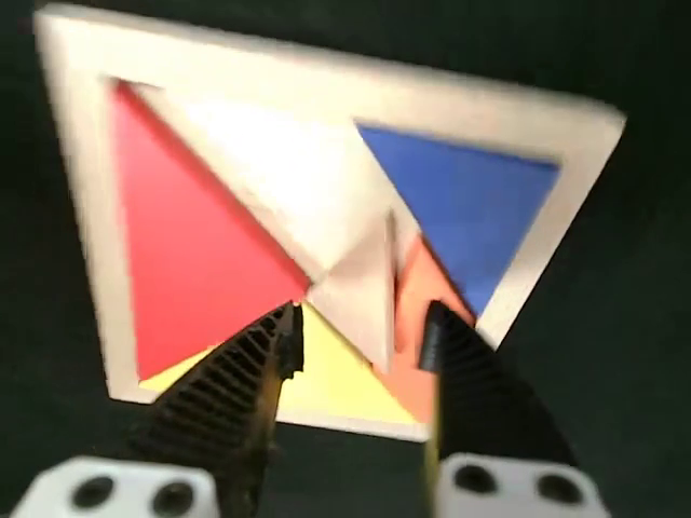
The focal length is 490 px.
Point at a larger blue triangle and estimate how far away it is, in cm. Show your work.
Pixel: (463, 210)
Endpoints: (416, 221), (521, 156)
Apparent size = √((521 - 416)² + (221 - 156)²) = 123 px
Actual size ≈ 2.9 cm
Depth = focal length · actual size / apparent size = 490 · 2.9 / 123 = 11.6 cm
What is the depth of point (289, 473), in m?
0.212
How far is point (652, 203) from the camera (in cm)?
12.9
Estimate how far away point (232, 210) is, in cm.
12.8
